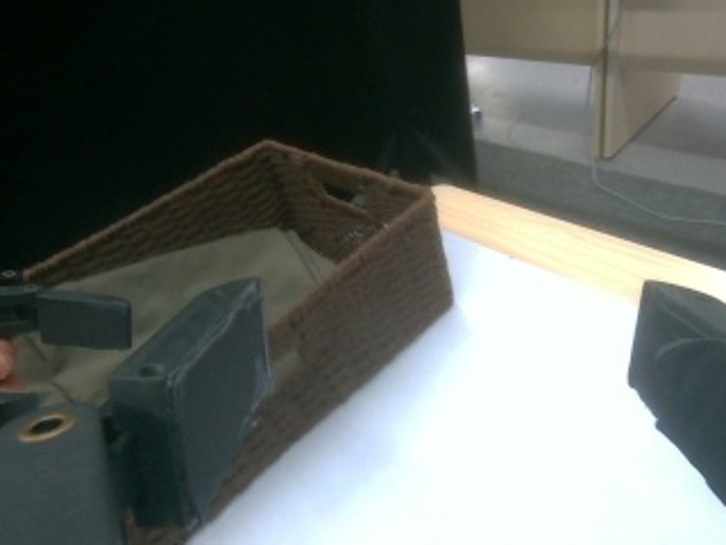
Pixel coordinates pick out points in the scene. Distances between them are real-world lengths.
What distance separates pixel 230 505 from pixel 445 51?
1314mm

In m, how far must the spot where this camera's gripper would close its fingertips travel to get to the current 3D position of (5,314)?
0.211

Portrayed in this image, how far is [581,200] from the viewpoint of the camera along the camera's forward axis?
1.605 m

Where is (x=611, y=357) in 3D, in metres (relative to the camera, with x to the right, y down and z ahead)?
(0.194, 0.066, 0.369)

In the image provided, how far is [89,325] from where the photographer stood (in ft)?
0.787

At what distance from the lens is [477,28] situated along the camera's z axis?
181.8 cm

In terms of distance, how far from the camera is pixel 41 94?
39.30 inches

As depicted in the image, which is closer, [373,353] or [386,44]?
[373,353]

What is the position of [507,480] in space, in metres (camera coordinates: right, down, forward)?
(0.097, 0.140, 0.324)

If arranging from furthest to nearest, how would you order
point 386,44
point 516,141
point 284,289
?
point 516,141 > point 386,44 > point 284,289

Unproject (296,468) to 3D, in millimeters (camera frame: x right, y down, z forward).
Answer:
(-50, 148, 377)

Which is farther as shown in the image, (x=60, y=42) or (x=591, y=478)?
(x=60, y=42)

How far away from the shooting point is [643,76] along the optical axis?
1681 millimetres

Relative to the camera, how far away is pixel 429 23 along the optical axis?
1324 millimetres

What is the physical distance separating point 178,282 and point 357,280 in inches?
9.66

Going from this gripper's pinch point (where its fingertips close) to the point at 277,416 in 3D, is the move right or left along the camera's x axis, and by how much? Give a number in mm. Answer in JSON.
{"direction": "left", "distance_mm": 80}

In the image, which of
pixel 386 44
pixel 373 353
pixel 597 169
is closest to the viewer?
pixel 373 353

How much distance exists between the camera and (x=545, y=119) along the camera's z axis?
81.83 inches

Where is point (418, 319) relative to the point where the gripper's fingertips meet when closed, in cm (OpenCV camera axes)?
(3.1, 3.4, 31.9)

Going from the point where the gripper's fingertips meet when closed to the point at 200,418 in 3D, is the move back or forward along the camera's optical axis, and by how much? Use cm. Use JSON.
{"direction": "back", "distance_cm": 4.1}

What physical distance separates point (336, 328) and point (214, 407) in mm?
297

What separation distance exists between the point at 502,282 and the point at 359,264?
6.72 inches

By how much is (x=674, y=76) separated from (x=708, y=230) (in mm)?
868

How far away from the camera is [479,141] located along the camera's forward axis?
2.083 m

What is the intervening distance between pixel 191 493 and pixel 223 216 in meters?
0.515

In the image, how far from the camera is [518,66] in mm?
2570

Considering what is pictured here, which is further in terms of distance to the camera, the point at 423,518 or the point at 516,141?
the point at 516,141
